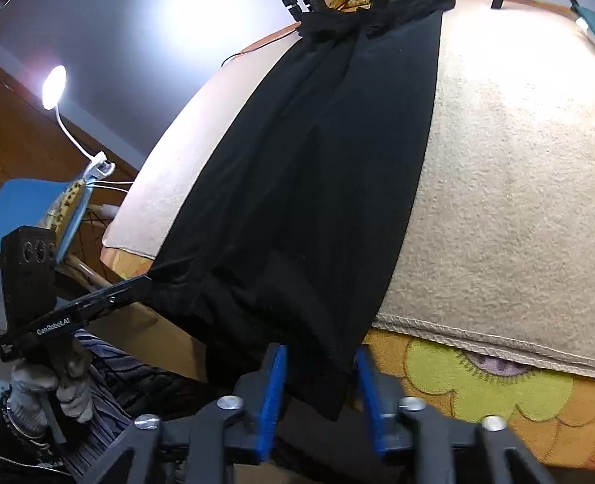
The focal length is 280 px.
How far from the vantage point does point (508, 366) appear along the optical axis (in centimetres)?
7.7

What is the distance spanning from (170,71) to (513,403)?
114.1 cm

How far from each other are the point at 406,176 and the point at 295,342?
0.334ft

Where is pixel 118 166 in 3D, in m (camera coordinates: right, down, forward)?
(-1.043, -0.472, 1.348)

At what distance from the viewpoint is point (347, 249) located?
0.14 m

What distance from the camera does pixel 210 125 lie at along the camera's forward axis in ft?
1.25

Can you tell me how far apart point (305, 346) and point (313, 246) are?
5.3 centimetres

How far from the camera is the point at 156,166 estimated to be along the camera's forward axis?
0.43 meters

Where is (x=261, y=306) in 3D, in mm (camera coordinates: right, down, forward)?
(-19, 34, 146)

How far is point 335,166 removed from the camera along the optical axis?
15.7 centimetres

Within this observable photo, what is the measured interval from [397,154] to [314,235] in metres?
0.07

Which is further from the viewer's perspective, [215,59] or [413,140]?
[215,59]

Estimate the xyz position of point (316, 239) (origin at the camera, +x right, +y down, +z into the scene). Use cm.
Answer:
(1.0, -0.1, 15.0)

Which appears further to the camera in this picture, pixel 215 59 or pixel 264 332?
pixel 215 59

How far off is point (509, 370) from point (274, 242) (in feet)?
0.46

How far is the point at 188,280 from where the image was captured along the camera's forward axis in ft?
0.61

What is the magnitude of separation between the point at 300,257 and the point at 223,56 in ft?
2.76

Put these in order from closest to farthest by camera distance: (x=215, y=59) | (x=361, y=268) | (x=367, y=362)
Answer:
(x=367, y=362) → (x=361, y=268) → (x=215, y=59)

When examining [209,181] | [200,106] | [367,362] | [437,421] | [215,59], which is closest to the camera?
[437,421]

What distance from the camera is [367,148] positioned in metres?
0.15

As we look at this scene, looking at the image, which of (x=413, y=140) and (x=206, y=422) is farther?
(x=413, y=140)

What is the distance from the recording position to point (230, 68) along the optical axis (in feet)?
1.71

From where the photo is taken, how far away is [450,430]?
5.3 cm
